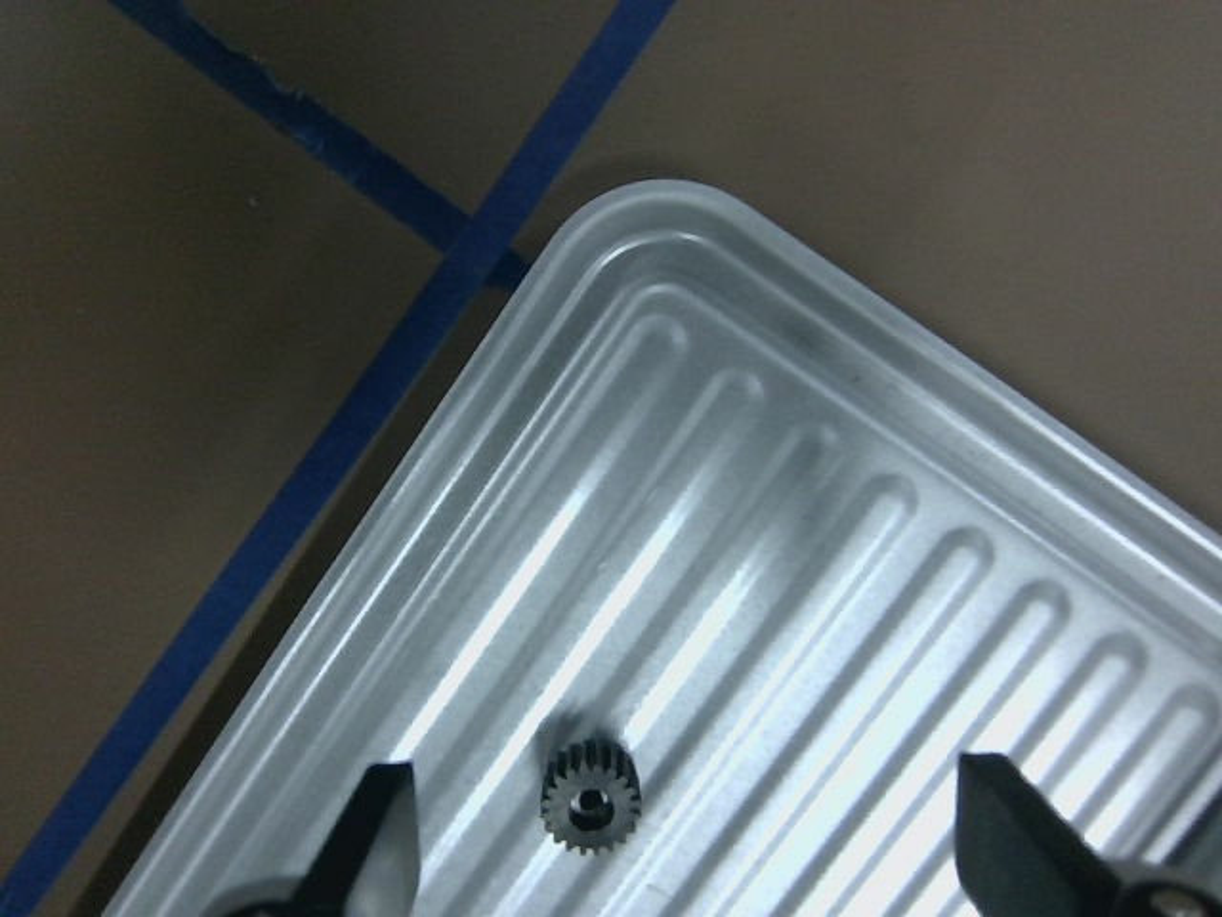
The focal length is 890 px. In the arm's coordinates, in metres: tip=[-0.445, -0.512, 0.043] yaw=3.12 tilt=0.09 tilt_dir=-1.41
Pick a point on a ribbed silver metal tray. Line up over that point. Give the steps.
Ribbed silver metal tray: pixel (715, 516)
Going straight down, the gripper lands at: (672, 718)
Offset right in the picture ≈ 0.010 m
Offset up in the picture ≈ 0.044 m
Picture right, in the arm's axes = (cos(yaw), sin(yaw)) = (cos(3.12), sin(3.12)) = (-1.000, 0.022)
Picture up, in the arm's axes = (-sin(yaw), cos(yaw)) = (-0.022, -1.000)
Move = offset right × picture right + offset up × picture up = 0.010 × (-1.000, 0.022) + 0.044 × (-0.022, -1.000) = (-0.011, -0.044) m
Target = tip + move = (-0.445, -0.512) + (-0.011, -0.044) = (-0.456, -0.556) m
Length of the move = √((-0.011)² + (-0.044)²) = 0.045 m
Lined up before moving (within 0.02 m)? 0.045 ≥ 0.02, so no
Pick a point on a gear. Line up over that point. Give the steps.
Gear: pixel (592, 788)
Going straight down, the gripper lands at: (672, 718)
Offset right in the picture ≈ -0.017 m
Offset up in the picture ≈ -0.010 m
Picture right, in the arm's axes = (cos(yaw), sin(yaw)) = (cos(3.12), sin(3.12)) = (-1.000, 0.022)
Picture up, in the arm's axes = (-sin(yaw), cos(yaw)) = (-0.022, -1.000)
Move = offset right × picture right + offset up × picture up = -0.017 × (-1.000, 0.022) + (-0.010) × (-0.022, -1.000) = (0.017, 0.010) m
Target = tip + move = (-0.445, -0.512) + (0.017, 0.010) = (-0.428, -0.502) m
Length of the move = √(0.017² + 0.010²) = 0.01972 m
Lined up before moving (within 0.02 m)? 0.01972 < 0.02, so yes
